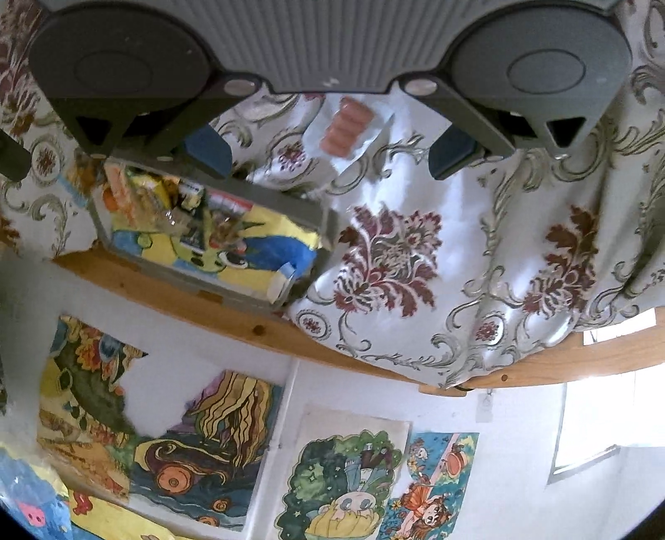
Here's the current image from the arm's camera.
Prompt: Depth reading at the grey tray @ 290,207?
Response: around 36.0 centimetres

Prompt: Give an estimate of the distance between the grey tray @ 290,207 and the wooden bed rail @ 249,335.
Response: around 29.9 centimetres

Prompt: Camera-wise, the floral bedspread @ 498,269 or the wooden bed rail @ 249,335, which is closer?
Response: the floral bedspread

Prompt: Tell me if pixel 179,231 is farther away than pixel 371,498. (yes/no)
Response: no

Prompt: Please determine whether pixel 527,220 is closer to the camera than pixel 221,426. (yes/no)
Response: yes

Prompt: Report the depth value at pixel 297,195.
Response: around 38.4 centimetres

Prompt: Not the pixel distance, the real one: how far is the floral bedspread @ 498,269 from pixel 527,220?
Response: around 7.7 centimetres

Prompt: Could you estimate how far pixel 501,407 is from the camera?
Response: around 72.7 centimetres

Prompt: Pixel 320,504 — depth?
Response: around 50.8 centimetres

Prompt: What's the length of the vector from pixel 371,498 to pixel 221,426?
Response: around 38.6 centimetres

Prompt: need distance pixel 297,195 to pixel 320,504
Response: around 64.0 centimetres

